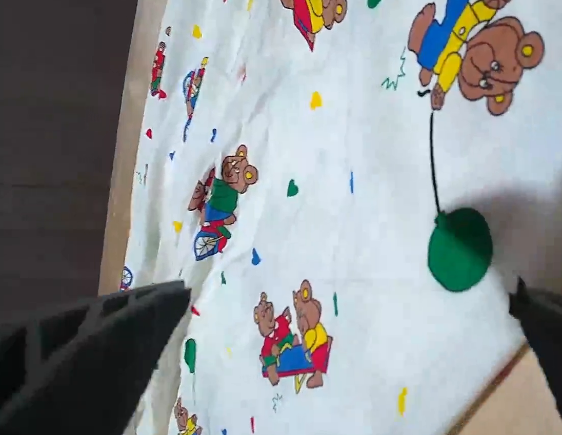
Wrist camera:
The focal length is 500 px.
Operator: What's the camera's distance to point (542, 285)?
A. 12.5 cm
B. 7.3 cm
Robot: A
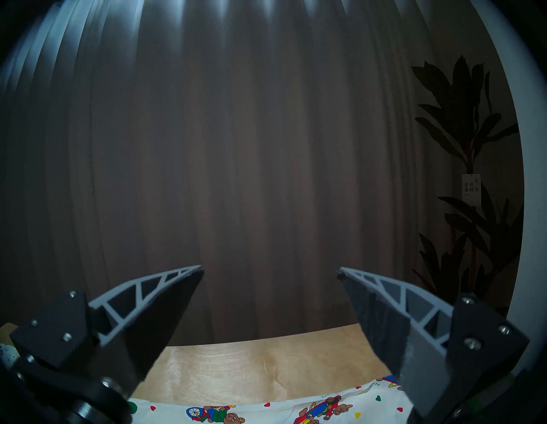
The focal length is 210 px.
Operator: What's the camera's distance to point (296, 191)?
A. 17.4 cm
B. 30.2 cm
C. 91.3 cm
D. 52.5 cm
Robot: C
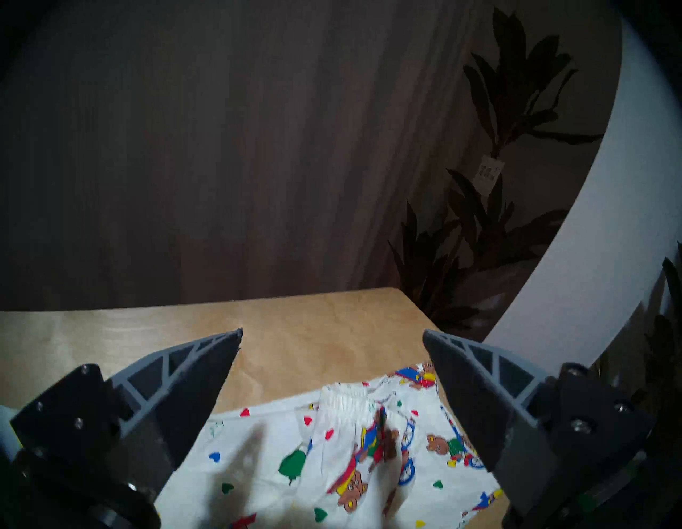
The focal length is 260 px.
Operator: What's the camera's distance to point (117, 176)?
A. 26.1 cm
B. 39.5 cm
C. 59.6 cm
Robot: C
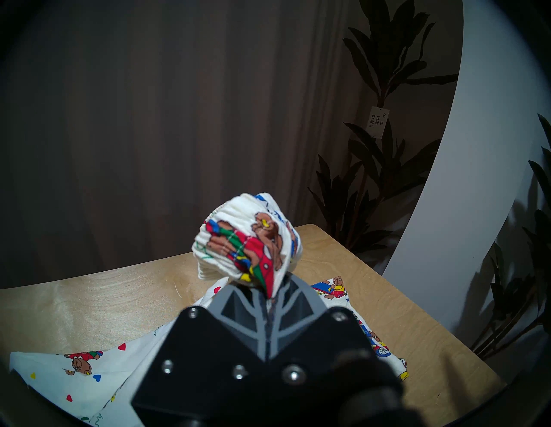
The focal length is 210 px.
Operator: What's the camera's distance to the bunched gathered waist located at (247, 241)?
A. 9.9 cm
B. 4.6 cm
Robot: A
